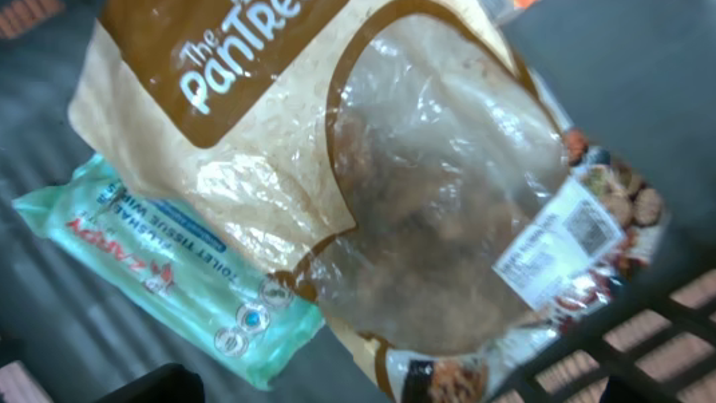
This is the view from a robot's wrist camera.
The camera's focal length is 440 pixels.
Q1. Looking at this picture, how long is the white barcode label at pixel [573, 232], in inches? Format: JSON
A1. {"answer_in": 1.9}

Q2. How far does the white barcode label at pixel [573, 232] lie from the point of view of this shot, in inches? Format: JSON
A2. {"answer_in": 6.8}

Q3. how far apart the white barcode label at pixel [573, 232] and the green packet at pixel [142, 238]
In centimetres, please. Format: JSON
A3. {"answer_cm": 17.2}

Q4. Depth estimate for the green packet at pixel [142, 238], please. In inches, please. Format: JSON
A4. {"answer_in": 6.8}

